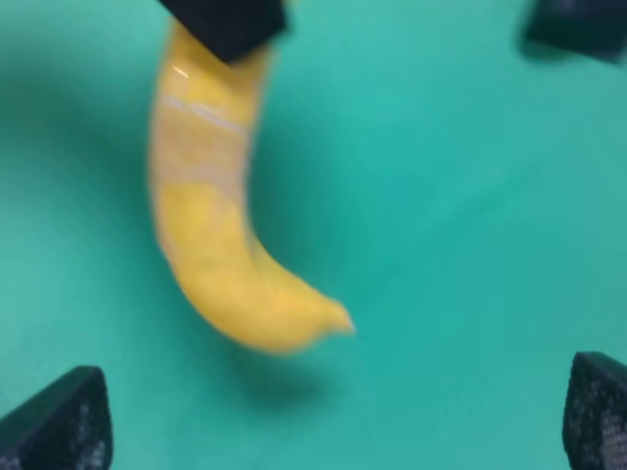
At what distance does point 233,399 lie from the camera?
34.7cm

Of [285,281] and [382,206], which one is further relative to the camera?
[382,206]

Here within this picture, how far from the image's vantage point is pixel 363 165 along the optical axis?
0.354 metres

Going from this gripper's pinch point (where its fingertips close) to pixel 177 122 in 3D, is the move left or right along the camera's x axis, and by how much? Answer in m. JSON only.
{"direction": "left", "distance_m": 0.045}

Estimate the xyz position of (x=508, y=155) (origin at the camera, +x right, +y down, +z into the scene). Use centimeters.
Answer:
(11.7, -4.9, 36.5)

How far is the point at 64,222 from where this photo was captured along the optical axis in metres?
0.335

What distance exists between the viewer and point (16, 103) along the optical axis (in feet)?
1.083

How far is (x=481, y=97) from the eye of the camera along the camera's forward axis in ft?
1.187

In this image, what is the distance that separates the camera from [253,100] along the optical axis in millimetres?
194

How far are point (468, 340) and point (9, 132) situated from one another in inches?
11.38

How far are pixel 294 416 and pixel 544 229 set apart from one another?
0.189 meters

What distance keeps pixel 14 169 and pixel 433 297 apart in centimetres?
25.0

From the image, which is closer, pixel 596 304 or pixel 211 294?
pixel 211 294

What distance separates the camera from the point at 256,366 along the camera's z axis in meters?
0.348

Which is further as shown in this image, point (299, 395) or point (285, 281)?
point (299, 395)

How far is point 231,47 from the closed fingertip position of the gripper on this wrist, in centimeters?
10.5

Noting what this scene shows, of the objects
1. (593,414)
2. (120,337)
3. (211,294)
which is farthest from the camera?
(120,337)

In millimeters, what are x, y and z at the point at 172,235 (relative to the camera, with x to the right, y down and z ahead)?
(-49, 0, 206)

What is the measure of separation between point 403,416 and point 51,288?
216 millimetres

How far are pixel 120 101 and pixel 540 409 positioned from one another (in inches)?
12.20

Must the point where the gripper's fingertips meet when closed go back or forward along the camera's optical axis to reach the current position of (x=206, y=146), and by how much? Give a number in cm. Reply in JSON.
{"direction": "forward", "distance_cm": 7.0}

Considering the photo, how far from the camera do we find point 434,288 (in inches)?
14.22

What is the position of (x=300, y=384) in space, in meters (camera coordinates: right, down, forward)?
(-0.009, 0.088, 0.352)

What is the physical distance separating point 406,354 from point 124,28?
0.812 feet

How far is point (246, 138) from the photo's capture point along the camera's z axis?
0.198 meters

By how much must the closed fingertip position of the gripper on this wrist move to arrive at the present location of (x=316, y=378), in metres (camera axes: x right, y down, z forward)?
(-0.002, 0.055, 0.233)

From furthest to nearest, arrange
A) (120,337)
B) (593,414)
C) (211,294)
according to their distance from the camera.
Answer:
(120,337) → (211,294) → (593,414)
